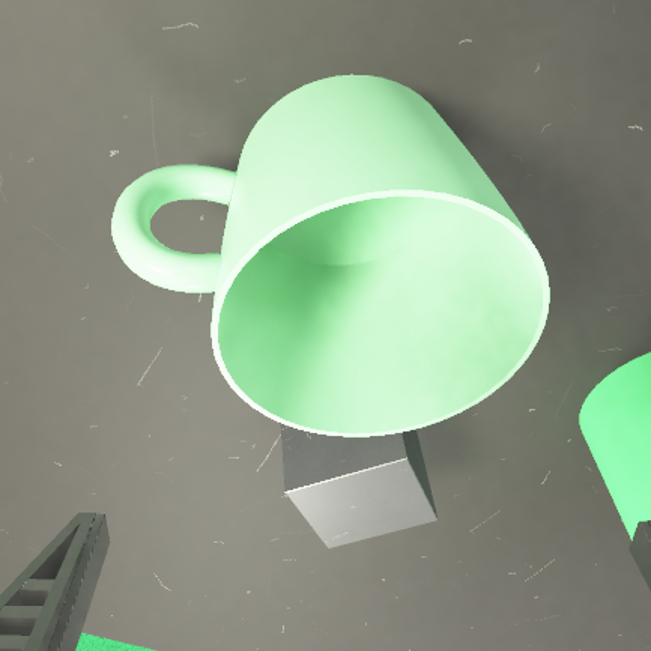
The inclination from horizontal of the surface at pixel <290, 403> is 87°.
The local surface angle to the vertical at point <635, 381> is 0°.
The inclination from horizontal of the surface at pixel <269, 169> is 85°.
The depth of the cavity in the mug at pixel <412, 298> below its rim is 7.1cm.
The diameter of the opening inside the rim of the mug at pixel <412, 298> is 8.2cm.
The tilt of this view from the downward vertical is 44°.
